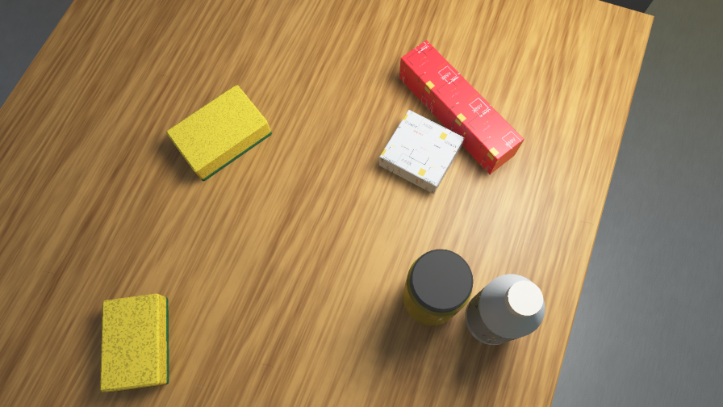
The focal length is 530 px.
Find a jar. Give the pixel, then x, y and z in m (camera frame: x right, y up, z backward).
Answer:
[437, 287], at (0.072, -0.079, -0.500)

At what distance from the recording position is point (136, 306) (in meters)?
0.58

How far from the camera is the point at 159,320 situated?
0.58 metres

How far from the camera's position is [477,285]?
610 mm

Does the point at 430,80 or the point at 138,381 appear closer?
the point at 138,381

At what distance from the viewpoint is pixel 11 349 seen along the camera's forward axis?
0.60 meters

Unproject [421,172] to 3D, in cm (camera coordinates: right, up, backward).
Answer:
(7.1, 3.7, -62.6)

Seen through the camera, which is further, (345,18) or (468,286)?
(345,18)

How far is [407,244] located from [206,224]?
24.4 cm

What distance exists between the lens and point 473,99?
0.63m

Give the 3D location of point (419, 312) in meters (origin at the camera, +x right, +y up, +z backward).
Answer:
(0.058, -0.109, -0.531)

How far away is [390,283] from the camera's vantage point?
0.61 m

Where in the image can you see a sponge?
(219, 132)

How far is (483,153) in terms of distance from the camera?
63.0cm

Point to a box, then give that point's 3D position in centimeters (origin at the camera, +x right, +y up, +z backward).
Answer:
(459, 106), at (11.7, 11.5, -63.2)

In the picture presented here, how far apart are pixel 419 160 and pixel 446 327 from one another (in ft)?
0.64

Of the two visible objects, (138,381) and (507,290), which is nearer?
(507,290)

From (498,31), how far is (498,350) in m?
0.42

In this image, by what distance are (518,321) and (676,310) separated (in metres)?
0.91

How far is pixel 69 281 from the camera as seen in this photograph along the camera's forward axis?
0.63 meters
